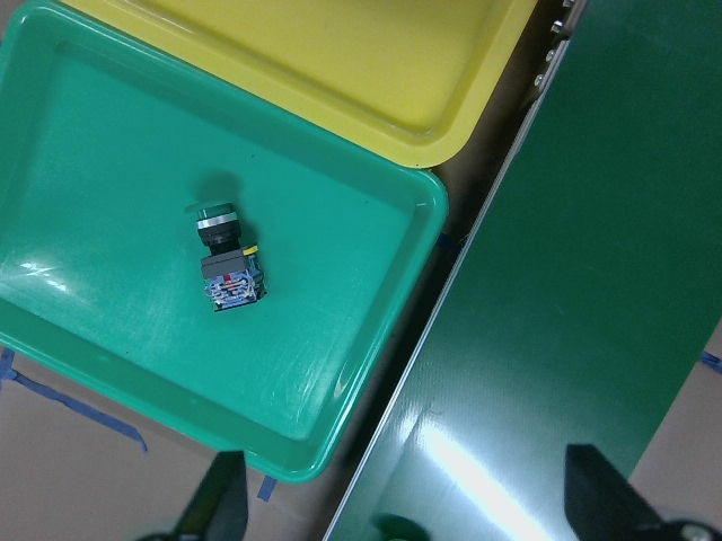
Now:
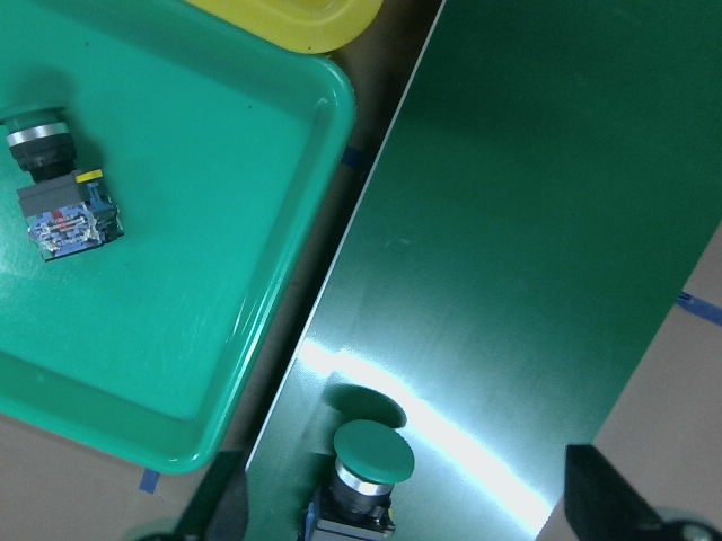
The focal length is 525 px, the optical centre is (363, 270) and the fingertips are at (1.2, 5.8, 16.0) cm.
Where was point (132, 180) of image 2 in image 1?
[277, 254]
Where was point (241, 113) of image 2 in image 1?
[359, 206]
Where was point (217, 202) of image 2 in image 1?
[337, 271]
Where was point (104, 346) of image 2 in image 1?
[244, 378]
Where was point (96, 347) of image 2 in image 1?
[238, 379]
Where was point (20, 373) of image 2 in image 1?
[182, 396]
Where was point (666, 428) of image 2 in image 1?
[697, 476]
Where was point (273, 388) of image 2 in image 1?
[371, 426]
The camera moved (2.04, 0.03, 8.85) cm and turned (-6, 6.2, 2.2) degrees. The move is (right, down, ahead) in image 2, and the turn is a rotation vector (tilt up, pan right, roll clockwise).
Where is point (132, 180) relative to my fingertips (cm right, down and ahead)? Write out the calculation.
Same point in image 1: (277, 254)
Lens distortion: small
Without the rotation = (277, 254) rotated by (6, -6.2, -2.2) degrees = (215, 202)
Disparity in x = 215 - 132 = 83 px
Pixels from centre = 215 - 363 = -148 px
Depth = (focal length × move right - pixels from centre × move ahead) / disparity = (525 × 2.04 - (-148) × 8.85) / 83 = (1071 - (-1309.8)) / 83 = 2380.8 / 83 = 28.7 cm
Right of the camera = (x - centre x) × depth / focal length = (132 - 363) × 28.7 / 525 = -12.6 cm
Down from the camera = (y - centre y) × depth / focal length = (180 - 270) × 28.7 / 525 = -4.9 cm
From the fingertips = (right, down, depth) - fingertips = (-12.6, -4.9, 28.7) - (1.2, 5.8, 16.0) = (-13.8, -10.7, 12.7) cm
Between the fingers? no
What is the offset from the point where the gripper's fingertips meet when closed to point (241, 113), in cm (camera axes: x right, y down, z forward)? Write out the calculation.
Same point in image 1: (359, 206)
Lens distortion: small
Without the rotation = (359, 206) rotated by (6, -6.2, -2.2) degrees = (298, 150)
Disparity in x = 298 - 241 = 57 px
Pixels from centre = 298 - 363 = -65 px
Depth = (focal length × move right - pixels from centre × move ahead) / disparity = (525 × 2.04 - (-65) × 8.85) / 57 = (1071 - (-575.25)) / 57 = 1646.25 / 57 = 28.9 cm
Right of the camera = (x - centre x) × depth / focal length = (241 - 363) × 28.9 / 525 = -6.7 cm
Down from the camera = (y - centre y) × depth / focal length = (113 - 270) × 28.9 / 525 = -8.6 cm
From the fingertips = (right, down, depth) - fingertips = (-6.7, -8.6, 28.9) - (1.2, 5.8, 16.0) = (-7.9, -14.4, 12.9) cm
Between the fingers? no
